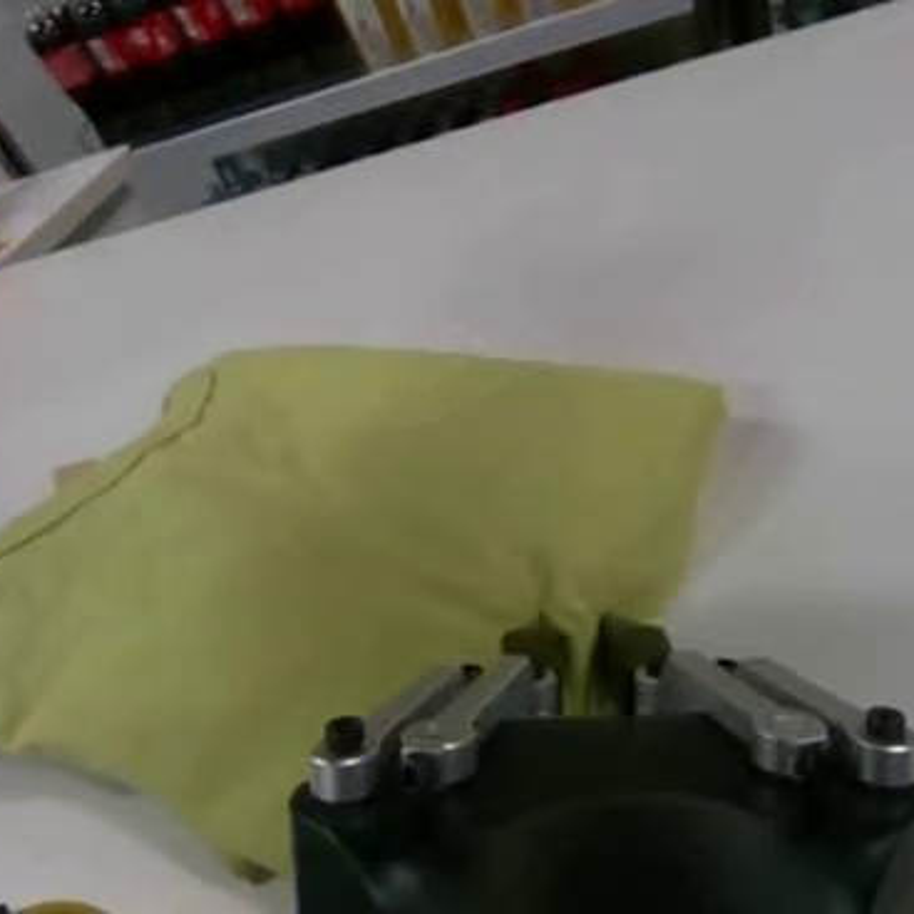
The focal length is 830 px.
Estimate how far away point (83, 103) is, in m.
1.128
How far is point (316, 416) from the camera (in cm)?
34.4
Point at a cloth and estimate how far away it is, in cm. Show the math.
Position in the image: (368, 502)
Edge pixels: (20, 751), (654, 375)
Size in pixels = √((654 - 20)² + (751 - 375)²) = 737 px
Actual size ≈ 24.6 cm
Distance from the camera = focal length · actual size / size in pixels = 830 · 24.6 / 737 = 27.7 cm
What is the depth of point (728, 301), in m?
0.342
